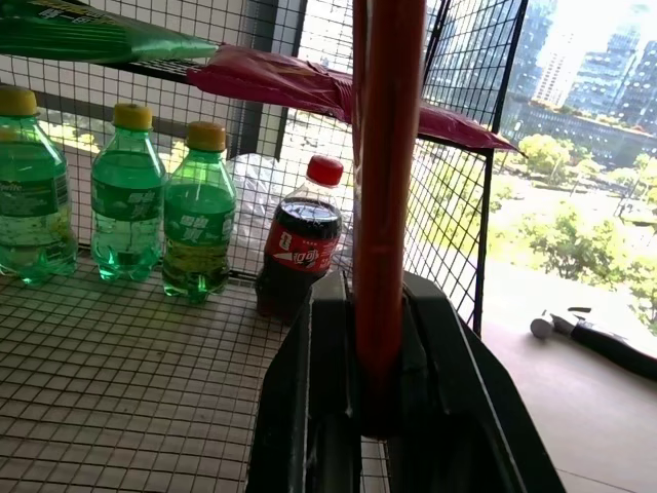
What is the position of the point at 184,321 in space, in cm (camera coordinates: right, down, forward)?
(-12.2, 6.6, 35.2)

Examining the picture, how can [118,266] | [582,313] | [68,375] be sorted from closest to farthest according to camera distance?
[68,375] → [118,266] → [582,313]

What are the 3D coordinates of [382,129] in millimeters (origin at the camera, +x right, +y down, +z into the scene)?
(8, -16, 56)

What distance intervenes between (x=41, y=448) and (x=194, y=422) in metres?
0.084

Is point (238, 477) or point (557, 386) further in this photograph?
point (557, 386)

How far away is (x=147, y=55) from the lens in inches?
7.32

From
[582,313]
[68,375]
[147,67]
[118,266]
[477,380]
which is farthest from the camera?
[582,313]

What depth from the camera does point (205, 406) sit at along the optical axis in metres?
0.277

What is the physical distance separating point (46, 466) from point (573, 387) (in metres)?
0.457

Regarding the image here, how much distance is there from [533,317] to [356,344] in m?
0.555

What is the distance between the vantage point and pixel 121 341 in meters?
0.315

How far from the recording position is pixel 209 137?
0.317m

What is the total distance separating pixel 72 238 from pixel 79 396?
150 mm

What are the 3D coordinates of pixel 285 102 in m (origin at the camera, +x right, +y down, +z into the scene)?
(-0.016, -0.060, 0.170)

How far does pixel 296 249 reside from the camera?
335 mm

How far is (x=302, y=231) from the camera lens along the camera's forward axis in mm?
330

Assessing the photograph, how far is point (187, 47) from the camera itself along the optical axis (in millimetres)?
228

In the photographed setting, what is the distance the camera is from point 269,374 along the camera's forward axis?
62 mm

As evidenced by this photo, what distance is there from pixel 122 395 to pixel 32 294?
5.64 inches

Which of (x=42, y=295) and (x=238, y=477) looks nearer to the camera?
(x=238, y=477)

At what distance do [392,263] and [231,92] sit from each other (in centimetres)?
13.8

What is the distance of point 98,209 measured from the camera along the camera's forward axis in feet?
1.103
